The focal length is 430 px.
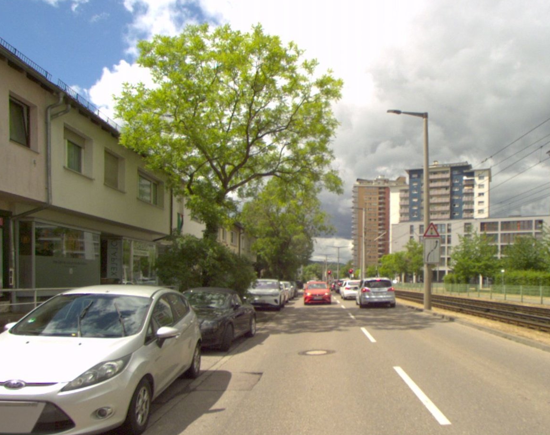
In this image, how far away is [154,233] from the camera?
69.3ft

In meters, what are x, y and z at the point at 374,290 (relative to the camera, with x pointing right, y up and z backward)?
(5.20, -3.72, -21.47)

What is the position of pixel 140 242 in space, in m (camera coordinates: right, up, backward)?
(-5.95, -1.23, -20.40)

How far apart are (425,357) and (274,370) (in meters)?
3.09

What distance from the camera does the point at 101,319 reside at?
5.85 meters

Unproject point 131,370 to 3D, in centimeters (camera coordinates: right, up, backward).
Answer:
(-142, -156, -436)

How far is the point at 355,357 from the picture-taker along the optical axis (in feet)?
27.5

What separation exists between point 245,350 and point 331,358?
264 cm

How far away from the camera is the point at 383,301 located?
21268mm

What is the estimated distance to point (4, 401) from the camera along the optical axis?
363 centimetres

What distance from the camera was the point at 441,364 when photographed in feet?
24.4

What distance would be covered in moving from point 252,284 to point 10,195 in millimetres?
8078

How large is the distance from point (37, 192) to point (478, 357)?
1186 cm

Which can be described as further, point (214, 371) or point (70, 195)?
point (70, 195)

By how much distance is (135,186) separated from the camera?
18.8 metres

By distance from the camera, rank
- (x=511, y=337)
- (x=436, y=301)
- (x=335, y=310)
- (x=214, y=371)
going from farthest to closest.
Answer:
1. (x=436, y=301)
2. (x=335, y=310)
3. (x=511, y=337)
4. (x=214, y=371)

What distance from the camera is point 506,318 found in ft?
49.4

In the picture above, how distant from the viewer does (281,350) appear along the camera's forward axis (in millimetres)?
10104

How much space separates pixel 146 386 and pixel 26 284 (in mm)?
10184

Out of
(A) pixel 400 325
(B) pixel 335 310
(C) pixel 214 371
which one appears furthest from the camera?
(B) pixel 335 310

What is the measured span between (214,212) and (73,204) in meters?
4.63

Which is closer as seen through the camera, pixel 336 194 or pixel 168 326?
pixel 168 326
